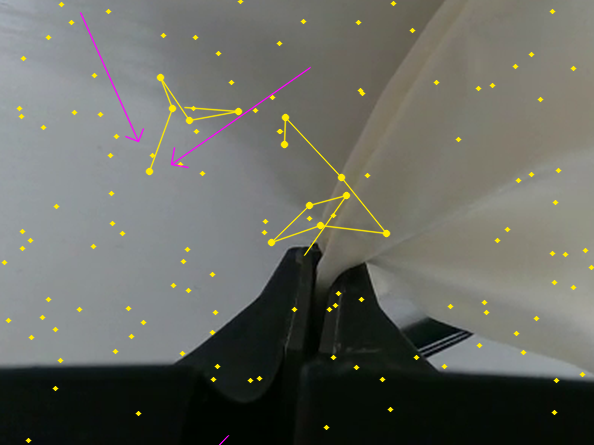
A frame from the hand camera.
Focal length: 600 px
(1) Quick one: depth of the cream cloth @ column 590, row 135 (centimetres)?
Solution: 15.9
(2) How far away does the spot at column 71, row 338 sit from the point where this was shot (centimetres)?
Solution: 20.6
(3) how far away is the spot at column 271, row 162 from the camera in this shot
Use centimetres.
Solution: 16.3
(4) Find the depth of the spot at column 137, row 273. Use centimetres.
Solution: 18.9
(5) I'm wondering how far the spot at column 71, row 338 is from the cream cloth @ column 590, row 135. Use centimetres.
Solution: 17.5
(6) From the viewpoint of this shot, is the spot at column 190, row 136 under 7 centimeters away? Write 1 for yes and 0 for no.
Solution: 0
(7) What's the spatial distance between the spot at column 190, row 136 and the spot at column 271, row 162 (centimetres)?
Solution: 2.3
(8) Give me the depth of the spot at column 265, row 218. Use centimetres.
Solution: 17.9
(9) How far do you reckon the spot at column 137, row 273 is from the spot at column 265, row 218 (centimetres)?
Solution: 4.4
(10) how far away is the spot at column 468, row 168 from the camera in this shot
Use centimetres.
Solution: 15.6
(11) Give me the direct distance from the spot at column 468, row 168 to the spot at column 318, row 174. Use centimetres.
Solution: 4.1
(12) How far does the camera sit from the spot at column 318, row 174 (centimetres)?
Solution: 16.7
